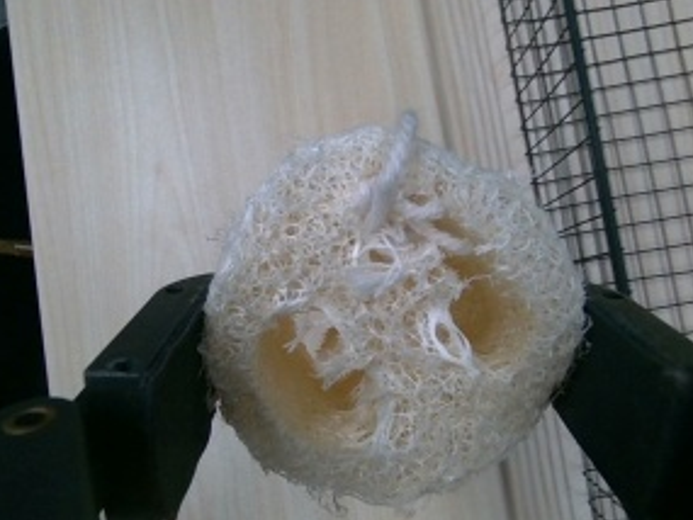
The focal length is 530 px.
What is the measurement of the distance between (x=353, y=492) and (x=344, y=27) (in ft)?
0.784

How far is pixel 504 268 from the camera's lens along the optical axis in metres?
0.070

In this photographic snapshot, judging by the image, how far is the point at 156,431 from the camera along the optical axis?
6.7cm

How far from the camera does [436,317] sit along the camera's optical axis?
0.069 m

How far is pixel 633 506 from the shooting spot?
2.90 inches

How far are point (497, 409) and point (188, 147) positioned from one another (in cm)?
22.6

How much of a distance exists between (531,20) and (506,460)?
208mm

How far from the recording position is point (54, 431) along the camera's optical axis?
0.061 metres

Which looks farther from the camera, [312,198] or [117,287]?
[117,287]

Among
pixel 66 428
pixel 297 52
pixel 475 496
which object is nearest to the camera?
pixel 66 428

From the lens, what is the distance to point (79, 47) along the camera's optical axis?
26.8cm

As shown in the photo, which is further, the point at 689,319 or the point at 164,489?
the point at 689,319

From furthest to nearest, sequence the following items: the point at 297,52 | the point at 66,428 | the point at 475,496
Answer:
the point at 297,52, the point at 475,496, the point at 66,428

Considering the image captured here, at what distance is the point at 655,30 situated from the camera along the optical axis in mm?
254

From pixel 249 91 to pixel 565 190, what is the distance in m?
0.159

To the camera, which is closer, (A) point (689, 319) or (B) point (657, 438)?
(B) point (657, 438)

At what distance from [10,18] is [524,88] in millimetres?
265

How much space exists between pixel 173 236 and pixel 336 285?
206 millimetres

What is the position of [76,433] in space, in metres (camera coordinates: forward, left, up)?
(0.061, 0.032, -0.021)

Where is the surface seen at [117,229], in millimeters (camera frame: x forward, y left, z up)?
(258, 113, 15)

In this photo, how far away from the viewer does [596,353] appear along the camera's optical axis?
0.082 metres

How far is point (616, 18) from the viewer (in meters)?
0.255

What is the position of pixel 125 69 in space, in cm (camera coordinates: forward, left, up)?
(26.6, 11.3, 9.7)
